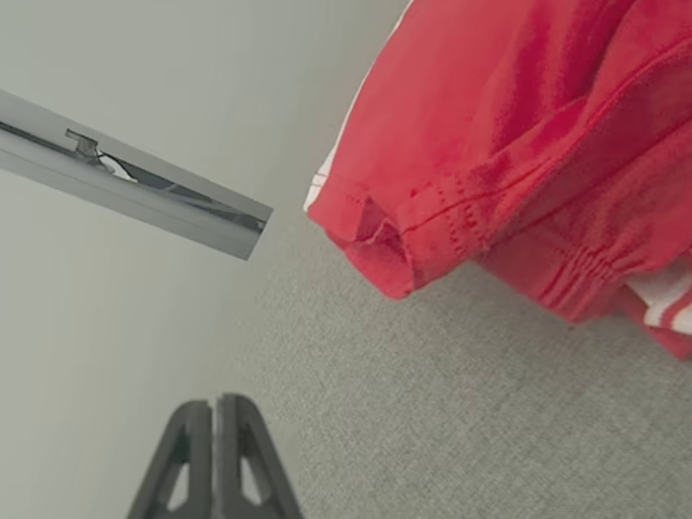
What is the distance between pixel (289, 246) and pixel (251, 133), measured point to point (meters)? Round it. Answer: Around 0.39 m, point to point.
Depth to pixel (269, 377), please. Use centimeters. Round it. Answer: Estimated at 38 cm.
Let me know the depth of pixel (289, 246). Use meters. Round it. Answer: About 0.44 m.
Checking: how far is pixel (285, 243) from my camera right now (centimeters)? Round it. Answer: Roughly 45 cm from the viewpoint.
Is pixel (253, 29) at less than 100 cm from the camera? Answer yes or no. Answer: yes
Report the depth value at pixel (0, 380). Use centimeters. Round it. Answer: 79 cm, roughly.
